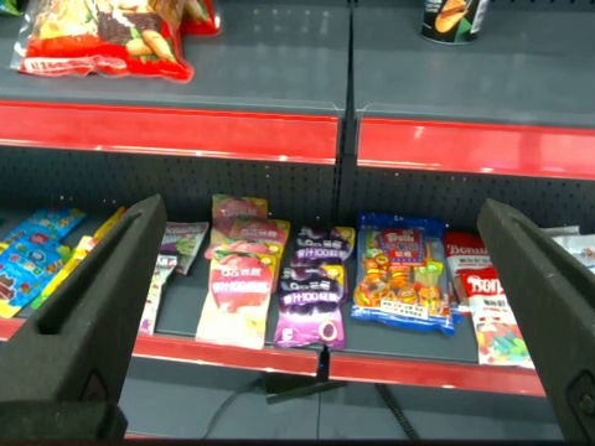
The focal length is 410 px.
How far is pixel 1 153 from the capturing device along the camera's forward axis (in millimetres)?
811

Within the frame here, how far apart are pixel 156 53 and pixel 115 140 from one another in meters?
0.10

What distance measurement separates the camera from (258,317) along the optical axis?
647 mm

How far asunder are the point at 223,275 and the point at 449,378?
390 mm

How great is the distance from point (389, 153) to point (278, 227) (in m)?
0.45

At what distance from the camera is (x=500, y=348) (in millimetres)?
619

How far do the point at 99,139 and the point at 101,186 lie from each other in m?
0.52

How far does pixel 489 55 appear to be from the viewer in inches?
17.16

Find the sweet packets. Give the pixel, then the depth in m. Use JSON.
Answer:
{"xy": [314, 291], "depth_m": 0.683}

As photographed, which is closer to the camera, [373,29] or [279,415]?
[373,29]

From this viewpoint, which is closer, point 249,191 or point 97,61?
point 97,61

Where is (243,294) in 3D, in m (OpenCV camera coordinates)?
(-0.089, 0.117, 0.667)

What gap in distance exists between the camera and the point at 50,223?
821mm

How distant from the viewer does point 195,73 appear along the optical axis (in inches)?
15.99

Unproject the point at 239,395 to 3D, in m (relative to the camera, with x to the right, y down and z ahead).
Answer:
(-0.132, 0.394, 0.924)

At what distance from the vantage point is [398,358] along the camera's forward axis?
2.024 ft

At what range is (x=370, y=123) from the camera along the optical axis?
1.125 ft

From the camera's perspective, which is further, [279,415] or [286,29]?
[279,415]
